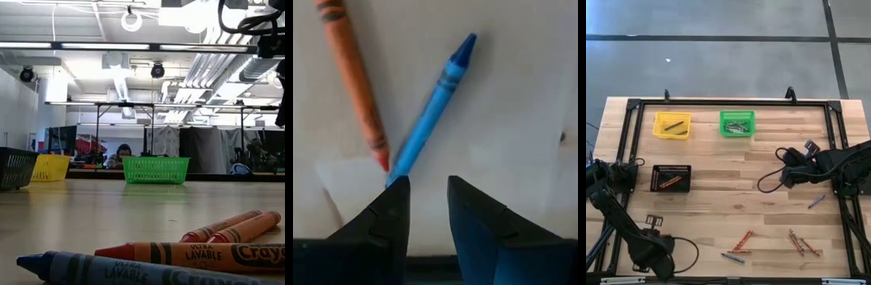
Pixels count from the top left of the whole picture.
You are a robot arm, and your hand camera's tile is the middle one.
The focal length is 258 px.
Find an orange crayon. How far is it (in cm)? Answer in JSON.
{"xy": [353, 75], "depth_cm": 10.9}
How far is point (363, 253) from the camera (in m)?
0.034
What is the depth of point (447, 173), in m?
0.148
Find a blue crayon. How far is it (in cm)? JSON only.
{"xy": [429, 119], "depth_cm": 12.0}
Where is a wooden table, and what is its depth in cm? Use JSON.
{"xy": [549, 94], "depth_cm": 11.4}
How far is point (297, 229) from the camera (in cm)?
19.7
